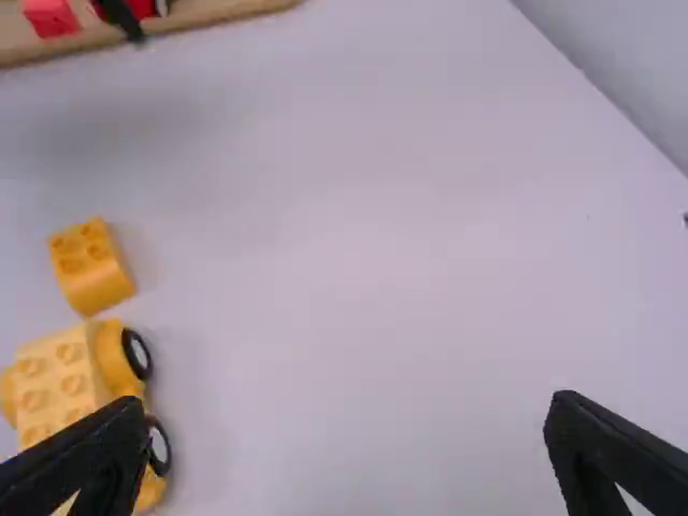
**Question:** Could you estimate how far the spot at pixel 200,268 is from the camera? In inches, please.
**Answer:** 10.2 inches.

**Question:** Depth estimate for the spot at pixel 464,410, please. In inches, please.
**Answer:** 8.4 inches.

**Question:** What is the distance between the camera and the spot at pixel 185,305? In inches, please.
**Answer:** 9.7 inches.

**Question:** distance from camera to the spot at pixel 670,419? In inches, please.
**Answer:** 8.3 inches.

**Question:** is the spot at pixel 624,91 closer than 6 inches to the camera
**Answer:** No.

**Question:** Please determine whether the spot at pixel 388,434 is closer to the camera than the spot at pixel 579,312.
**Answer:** Yes.

